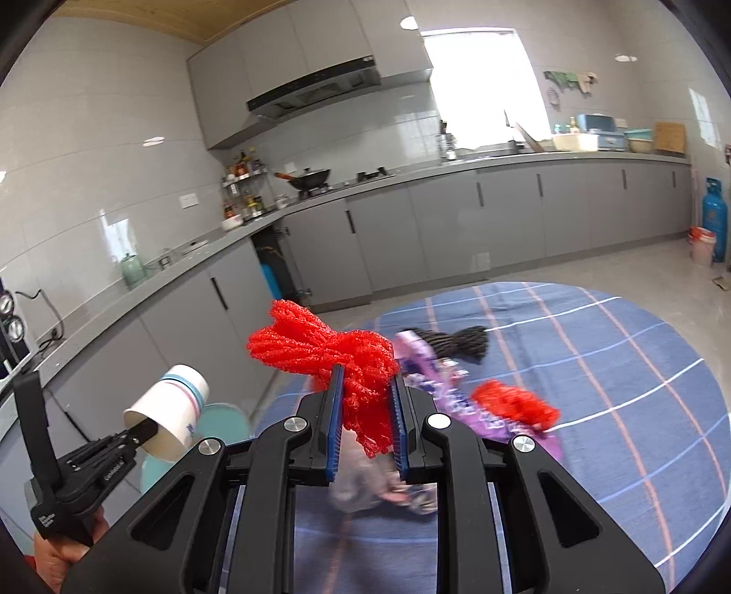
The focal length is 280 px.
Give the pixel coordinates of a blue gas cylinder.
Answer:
[714,215]

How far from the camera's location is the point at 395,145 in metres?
1.926

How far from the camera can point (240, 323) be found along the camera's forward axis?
1.170 m

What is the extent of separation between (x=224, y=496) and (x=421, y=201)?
170.1 centimetres

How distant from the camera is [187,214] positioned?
61.16 inches

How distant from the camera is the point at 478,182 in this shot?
4.826 ft

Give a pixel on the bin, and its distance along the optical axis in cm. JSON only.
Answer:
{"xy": [224, 423], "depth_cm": 41.2}

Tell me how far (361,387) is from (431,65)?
2027mm

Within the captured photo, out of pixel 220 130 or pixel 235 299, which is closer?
pixel 235 299

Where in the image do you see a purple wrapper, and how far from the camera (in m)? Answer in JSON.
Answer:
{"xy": [457, 398], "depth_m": 0.194}

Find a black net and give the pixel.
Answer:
(457, 341)

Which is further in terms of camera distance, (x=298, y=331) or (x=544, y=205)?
(x=544, y=205)

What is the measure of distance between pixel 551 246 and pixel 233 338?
6.427ft

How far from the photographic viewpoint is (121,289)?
1.013 metres

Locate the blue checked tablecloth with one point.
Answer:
[617,366]

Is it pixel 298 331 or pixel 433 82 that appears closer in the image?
pixel 298 331

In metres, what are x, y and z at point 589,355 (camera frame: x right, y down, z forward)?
(0.282, 0.068, 0.260)

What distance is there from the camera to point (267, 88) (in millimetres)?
1513

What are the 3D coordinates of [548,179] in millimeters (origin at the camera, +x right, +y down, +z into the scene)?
(1178, -758, 1375)

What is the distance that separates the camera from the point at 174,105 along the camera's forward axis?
134.7 centimetres

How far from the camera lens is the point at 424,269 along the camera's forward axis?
5.858ft

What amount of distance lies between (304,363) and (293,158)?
7.540ft

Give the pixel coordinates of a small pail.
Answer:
(701, 245)
